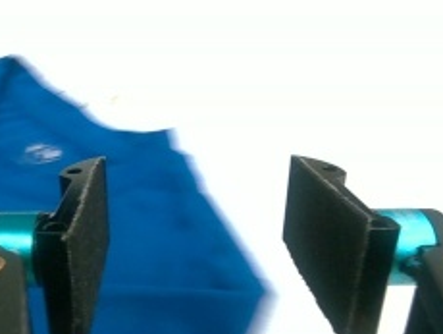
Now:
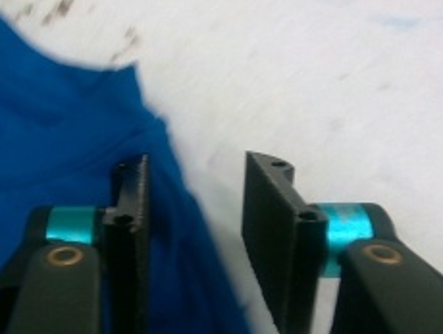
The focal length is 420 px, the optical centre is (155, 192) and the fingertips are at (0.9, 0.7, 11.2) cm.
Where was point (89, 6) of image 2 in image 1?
[131, 97]
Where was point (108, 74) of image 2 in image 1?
[150, 134]
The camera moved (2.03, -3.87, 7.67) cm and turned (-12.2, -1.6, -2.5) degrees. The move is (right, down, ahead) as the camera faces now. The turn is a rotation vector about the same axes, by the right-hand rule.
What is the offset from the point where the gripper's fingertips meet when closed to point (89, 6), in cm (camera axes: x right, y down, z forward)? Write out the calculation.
Same point in image 1: (131, 97)
Lens distortion: small
Corrected for the turn = (131, 97) rotated by (12.2, 1.6, 2.5) degrees = (148, -4)
Parallax in x = 148 - 89 = 59 px
Pixels from centre = 148 - 155 = -7 px
Depth = (focal length * move right - pixels from centre * move ahead) / parallax = (420 * 2.03 - (-7) * 7.67) / 59 = (852.6 - (-53.69)) / 59 = 906.29 / 59 = 15.4 cm
Right of the camera = (x - centre x) * depth / focal length = (89 - 155) * 15.4 / 420 = -2.4 cm
Down from the camera = (y - centre y) * depth / focal length = (6 - 192) * 15.4 / 420 = -6.8 cm
Offset = (right, down, depth) - fingertips = (-2.4, -6.8, 15.4) - (0.9, 0.7, 11.2) = (-3.3, -7.5, 4.2) cm
Would closing now pinch that exact spot? no
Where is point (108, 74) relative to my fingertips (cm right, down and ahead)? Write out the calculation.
Same point in image 1: (150, 134)
Lens distortion: small
Corrected for the turn = (150, 134) rotated by (12.2, 1.6, 2.5) degrees = (167, 39)
Parallax in x = 167 - 108 = 59 px
Pixels from centre = 167 - 155 = 12 px
Depth = (focal length * move right - pixels from centre * move ahead) / parallax = (420 * 2.03 - 12 * 7.67) / 59 = (852.6 - 92.04) / 59 = 760.56 / 59 = 12.9 cm
Right of the camera = (x - centre x) * depth / focal length = (108 - 155) * 12.9 / 420 = -1.4 cm
Down from the camera = (y - centre y) * depth / focal length = (74 - 192) * 12.9 / 420 = -3.6 cm
Offset = (right, down, depth) - fingertips = (-1.4, -3.6, 12.9) - (0.9, 0.7, 11.2) = (-2.3, -4.3, 1.7) cm
Would closing now pinch that exact spot? no
